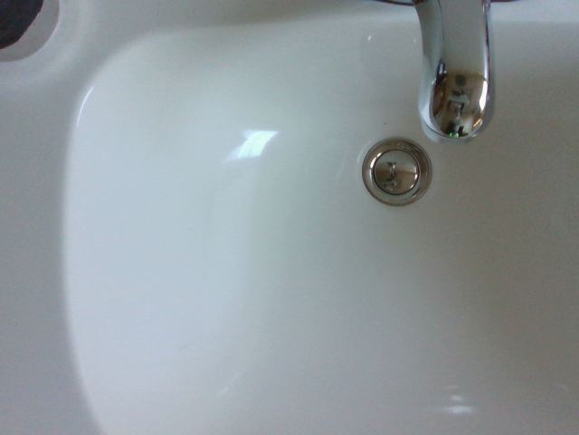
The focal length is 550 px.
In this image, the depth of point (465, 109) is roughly 24 centimeters.
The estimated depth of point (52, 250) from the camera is 32 centimeters.
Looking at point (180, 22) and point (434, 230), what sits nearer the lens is point (180, 22).
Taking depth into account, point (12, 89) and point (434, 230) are 29 centimeters apart.
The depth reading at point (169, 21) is 32 centimeters.
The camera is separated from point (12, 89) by 32 centimeters.
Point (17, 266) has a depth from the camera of 32 centimeters.
